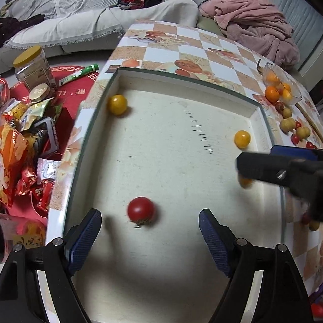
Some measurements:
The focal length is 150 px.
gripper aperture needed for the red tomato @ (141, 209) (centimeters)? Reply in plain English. To grasp the red tomato @ (141, 209), the gripper must open about 2.3 cm.
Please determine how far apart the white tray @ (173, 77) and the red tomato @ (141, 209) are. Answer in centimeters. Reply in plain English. In the real scene, the white tray @ (173, 77) and the red tomato @ (141, 209) are separated by 15.6 cm, point to point.
